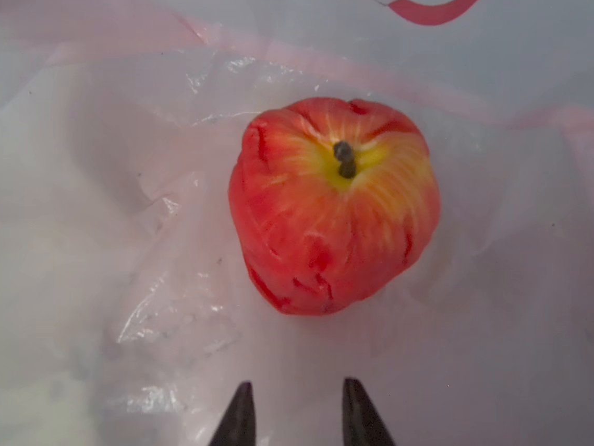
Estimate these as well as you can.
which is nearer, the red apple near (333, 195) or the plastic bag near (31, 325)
The red apple
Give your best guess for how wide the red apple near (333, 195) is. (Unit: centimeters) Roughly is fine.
Approximately 7 cm
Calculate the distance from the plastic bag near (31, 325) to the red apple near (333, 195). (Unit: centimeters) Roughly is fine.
Approximately 13 cm
